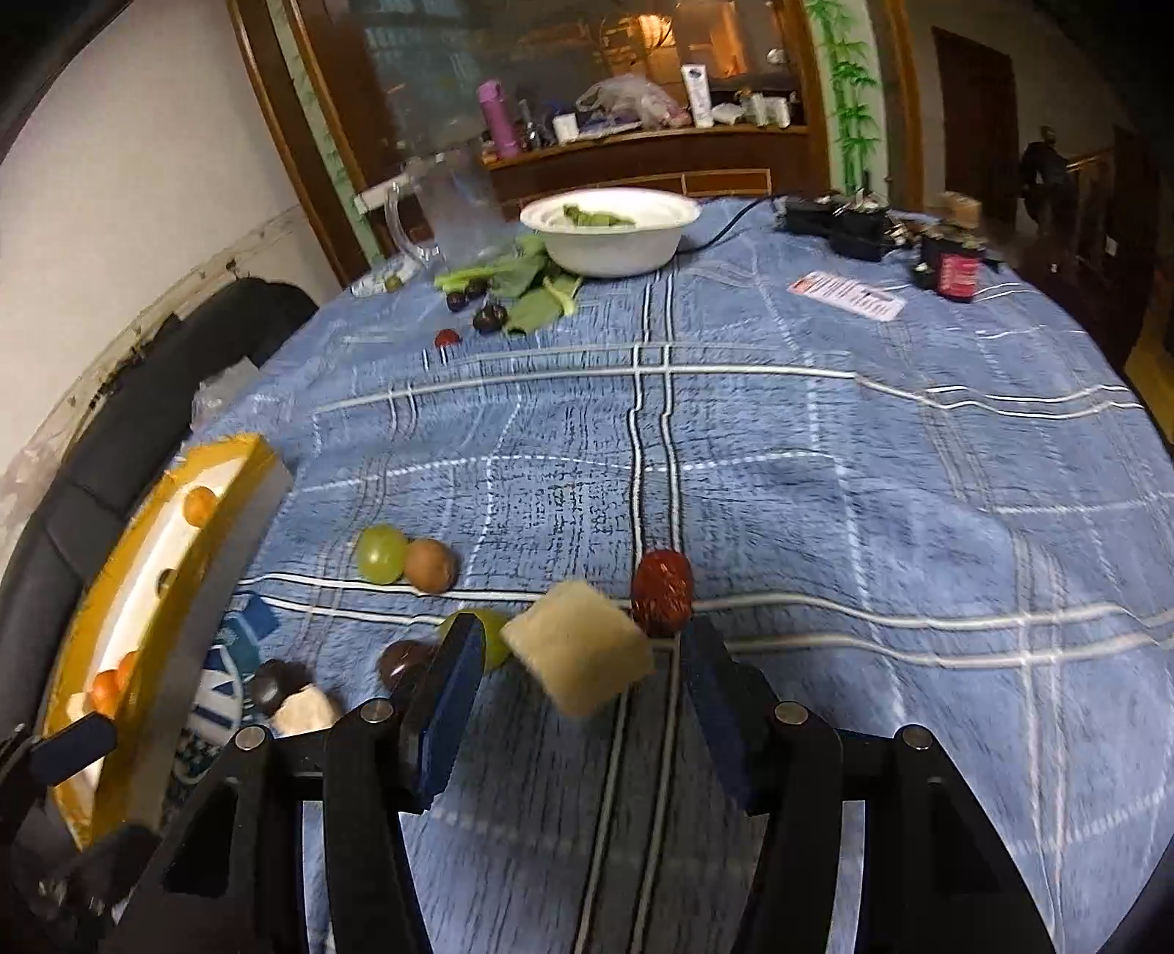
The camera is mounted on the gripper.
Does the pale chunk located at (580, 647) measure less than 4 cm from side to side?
Yes.

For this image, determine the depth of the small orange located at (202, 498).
25.1 cm.

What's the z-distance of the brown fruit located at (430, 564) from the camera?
16.6 cm.

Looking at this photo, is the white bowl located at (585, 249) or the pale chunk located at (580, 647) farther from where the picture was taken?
The white bowl.

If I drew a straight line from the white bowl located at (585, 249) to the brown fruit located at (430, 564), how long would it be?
26.7 cm.

